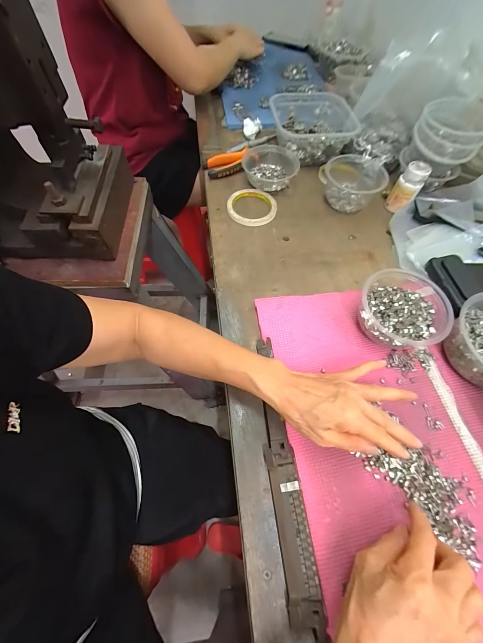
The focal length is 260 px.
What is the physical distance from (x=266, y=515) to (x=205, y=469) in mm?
232

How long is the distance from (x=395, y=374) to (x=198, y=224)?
4.421 ft

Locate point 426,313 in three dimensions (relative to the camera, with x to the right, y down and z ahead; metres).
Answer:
(0.252, -0.012, 0.355)

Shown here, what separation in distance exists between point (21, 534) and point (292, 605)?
246mm

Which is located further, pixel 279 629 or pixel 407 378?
pixel 407 378

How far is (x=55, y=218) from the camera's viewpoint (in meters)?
0.42

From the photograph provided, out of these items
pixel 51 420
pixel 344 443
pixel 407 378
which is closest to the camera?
pixel 51 420

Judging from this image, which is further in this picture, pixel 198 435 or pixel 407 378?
pixel 198 435

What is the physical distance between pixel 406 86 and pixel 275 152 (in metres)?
0.27

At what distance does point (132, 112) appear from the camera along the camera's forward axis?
722mm

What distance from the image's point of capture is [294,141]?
54.4cm

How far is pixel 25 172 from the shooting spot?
1.720 ft

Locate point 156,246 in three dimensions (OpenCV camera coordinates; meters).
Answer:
(-0.253, -0.225, 0.777)

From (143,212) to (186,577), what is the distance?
3.441 feet

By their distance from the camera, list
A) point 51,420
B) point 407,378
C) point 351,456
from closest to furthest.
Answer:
point 51,420 < point 351,456 < point 407,378

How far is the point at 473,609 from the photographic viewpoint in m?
0.21

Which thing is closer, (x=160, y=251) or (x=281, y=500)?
(x=281, y=500)

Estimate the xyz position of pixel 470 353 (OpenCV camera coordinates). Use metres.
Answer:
(0.292, 0.041, 0.332)

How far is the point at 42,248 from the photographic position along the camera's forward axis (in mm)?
458

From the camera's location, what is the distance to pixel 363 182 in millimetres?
575

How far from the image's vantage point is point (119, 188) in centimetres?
52.3

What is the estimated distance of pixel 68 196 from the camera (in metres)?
0.43

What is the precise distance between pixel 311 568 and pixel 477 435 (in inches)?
10.20
